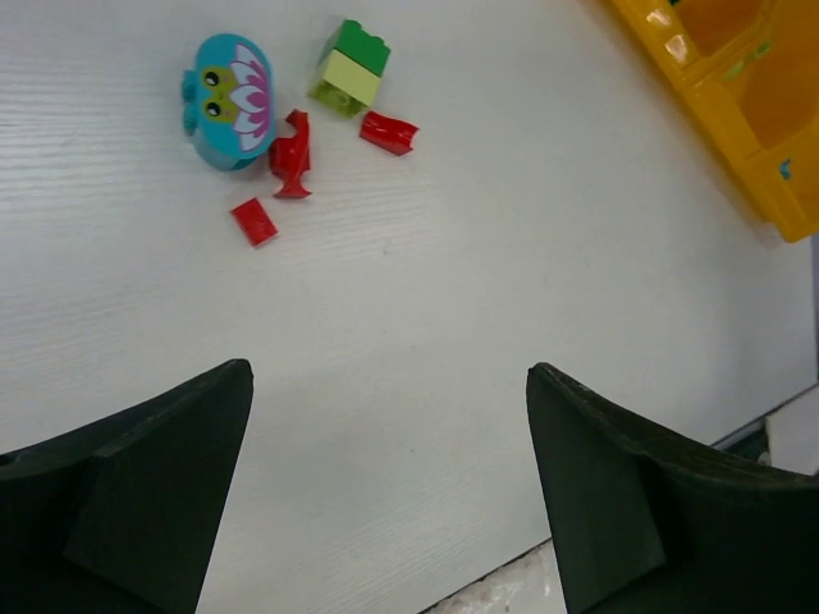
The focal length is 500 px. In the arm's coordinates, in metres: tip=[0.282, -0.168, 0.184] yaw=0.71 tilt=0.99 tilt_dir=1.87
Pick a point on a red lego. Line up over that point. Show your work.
Red lego: at (288, 156)
Going straight down, the gripper lands at: (246, 340)
Gap right in the image ~ 0.018 m
Gap up in the image ~ 0.103 m
Image right, in the arm's axes = (cos(yaw), sin(yaw)) = (cos(0.71), sin(0.71)) = (0.758, 0.652)
Image up, in the arm's axes = (-sin(yaw), cos(yaw)) = (-0.652, 0.758)
Move = gap right * image right + gap up * image up = 0.018 * (0.758, 0.652) + 0.103 * (-0.652, 0.758) = (-0.054, 0.090) m
Target = tip + move = (0.282, -0.168) + (-0.054, 0.090) = (0.228, -0.078) m
Distance to move = sqrt((-0.054)**2 + 0.090**2) = 0.105 m
Lined up before moving (within 0.02 m)? 0.105 >= 0.02, so no
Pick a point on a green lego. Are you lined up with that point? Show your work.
Green lego: at (360, 45)
Going straight down, the gripper lands at: (246, 340)
Gap right in the image ~ 0.053 m
Gap up in the image ~ 0.169 m
Image right, in the arm's axes = (cos(yaw), sin(yaw)) = (cos(0.71), sin(0.71)) = (0.758, 0.652)
Image up, in the arm's axes = (-sin(yaw), cos(yaw)) = (-0.652, 0.758)
Move = gap right * image right + gap up * image up = 0.053 * (0.758, 0.652) + 0.169 * (-0.652, 0.758) = (-0.070, 0.163) m
Target = tip + move = (0.282, -0.168) + (-0.070, 0.163) = (0.212, -0.005) m
Distance to move = sqrt((-0.070)**2 + 0.163**2) = 0.177 m
Lined up (within 0.02 m)? 0.177 >= 0.02, so no
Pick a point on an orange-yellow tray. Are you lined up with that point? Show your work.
Orange-yellow tray: at (737, 58)
Going straight down, the gripper lands at: (246, 340)
Gap right in the image ~ 0.376 m
Gap up in the image ~ 0.227 m
Image right, in the arm's axes = (cos(yaw), sin(yaw)) = (cos(0.71), sin(0.71)) = (0.758, 0.652)
Image up, in the arm's axes = (-sin(yaw), cos(yaw)) = (-0.652, 0.758)
Move = gap right * image right + gap up * image up = 0.376 * (0.758, 0.652) + 0.227 * (-0.652, 0.758) = (0.137, 0.417) m
Target = tip + move = (0.282, -0.168) + (0.137, 0.417) = (0.419, 0.249) m
Distance to move = sqrt(0.137**2 + 0.417**2) = 0.439 m
Lined up (within 0.02 m)? 0.439 >= 0.02, so no
